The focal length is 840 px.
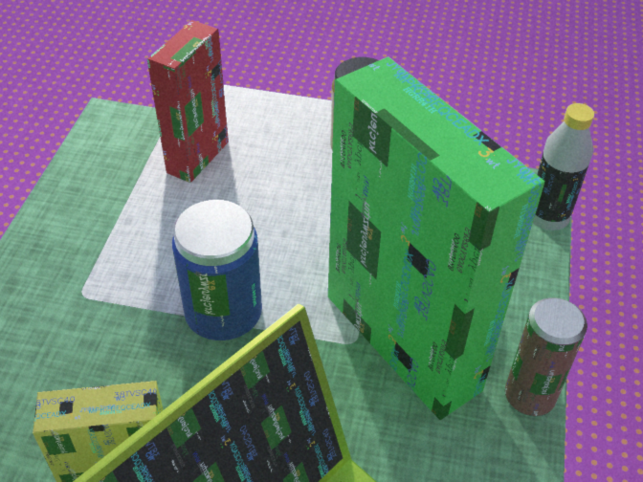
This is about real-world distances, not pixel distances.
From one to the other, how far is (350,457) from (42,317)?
37.3 centimetres

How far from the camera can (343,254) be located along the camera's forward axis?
0.859 meters

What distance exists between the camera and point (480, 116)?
2538 millimetres

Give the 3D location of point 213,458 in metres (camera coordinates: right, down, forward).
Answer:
(-0.086, 0.173, 0.673)

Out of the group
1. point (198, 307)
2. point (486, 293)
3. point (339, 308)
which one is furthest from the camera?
point (339, 308)

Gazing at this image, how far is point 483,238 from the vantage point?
0.639 meters

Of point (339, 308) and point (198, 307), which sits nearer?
point (198, 307)

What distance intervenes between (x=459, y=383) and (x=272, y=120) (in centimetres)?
49.6

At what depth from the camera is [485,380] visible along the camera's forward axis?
84.8 cm

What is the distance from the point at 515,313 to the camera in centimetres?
93.4

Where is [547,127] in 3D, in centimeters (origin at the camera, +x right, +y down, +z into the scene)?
(67.8, -34.0, 250.8)

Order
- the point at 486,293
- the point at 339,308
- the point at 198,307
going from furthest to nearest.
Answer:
1. the point at 339,308
2. the point at 198,307
3. the point at 486,293

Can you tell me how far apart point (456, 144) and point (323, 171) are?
42.8 centimetres

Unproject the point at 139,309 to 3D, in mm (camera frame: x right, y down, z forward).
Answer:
(-200, 75, 931)

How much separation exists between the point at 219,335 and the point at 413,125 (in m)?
0.338

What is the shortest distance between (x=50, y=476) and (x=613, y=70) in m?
2.380

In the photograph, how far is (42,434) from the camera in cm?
64.2

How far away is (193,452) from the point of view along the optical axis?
656 mm

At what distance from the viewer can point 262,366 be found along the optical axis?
0.681 meters

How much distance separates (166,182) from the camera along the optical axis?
3.489ft

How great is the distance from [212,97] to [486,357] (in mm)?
467
